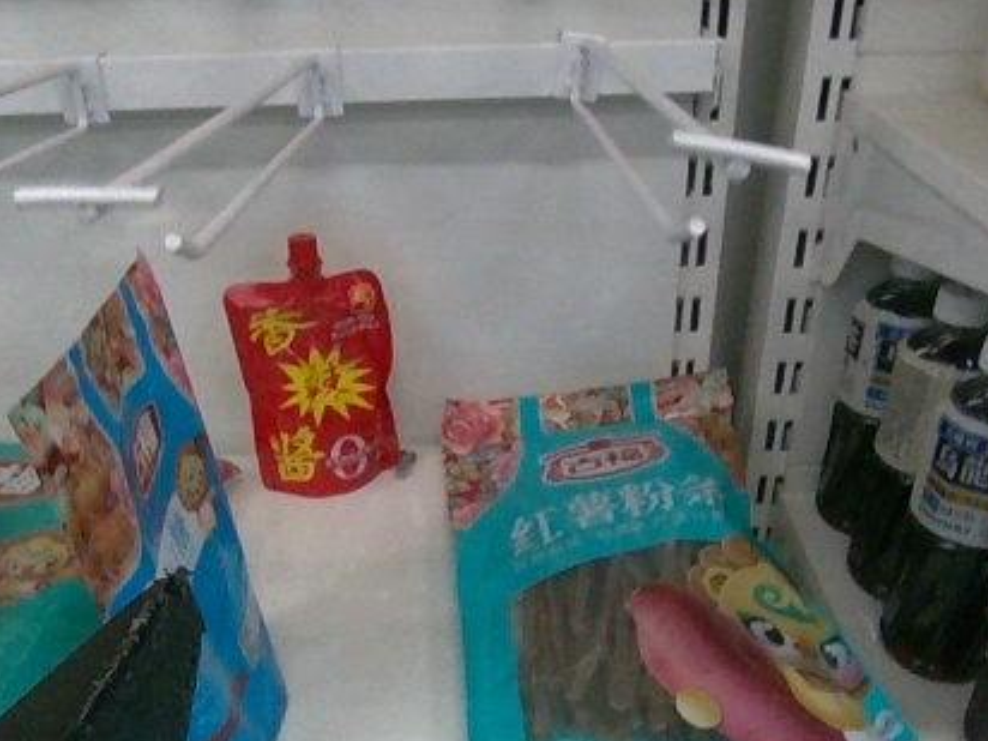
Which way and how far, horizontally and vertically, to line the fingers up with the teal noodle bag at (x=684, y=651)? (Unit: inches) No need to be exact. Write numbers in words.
three inches right / ten inches down
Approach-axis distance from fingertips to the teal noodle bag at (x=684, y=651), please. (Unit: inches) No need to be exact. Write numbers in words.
ten inches
